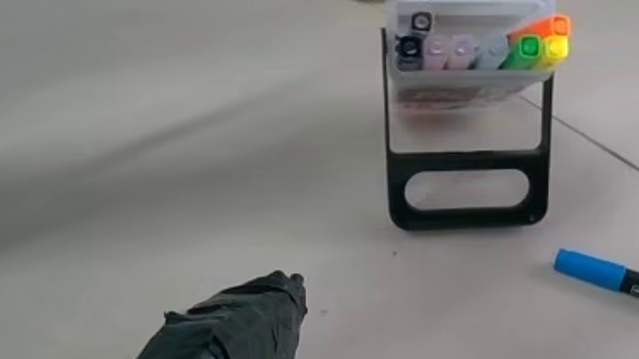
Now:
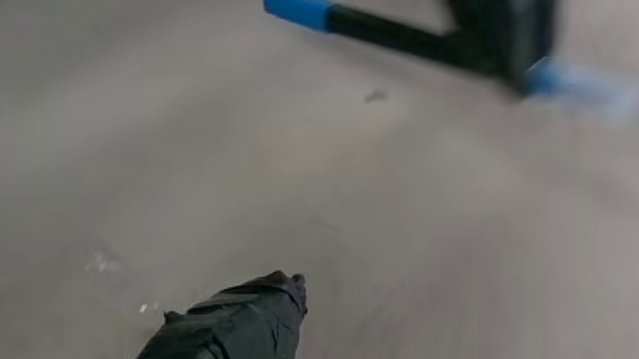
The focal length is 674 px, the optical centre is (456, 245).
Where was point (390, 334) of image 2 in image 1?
out of view
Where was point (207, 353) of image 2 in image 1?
on the gripper
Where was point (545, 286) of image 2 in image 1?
out of view
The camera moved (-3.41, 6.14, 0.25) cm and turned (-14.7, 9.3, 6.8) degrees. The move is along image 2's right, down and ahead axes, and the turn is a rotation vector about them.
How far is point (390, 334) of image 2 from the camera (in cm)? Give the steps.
Match in image 1: out of view, so can't triangulate
Depth ≈ 18.2 cm
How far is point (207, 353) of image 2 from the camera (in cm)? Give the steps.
Match in image 1: it moves with the camera, so can't triangulate
Depth ≈ 7.1 cm
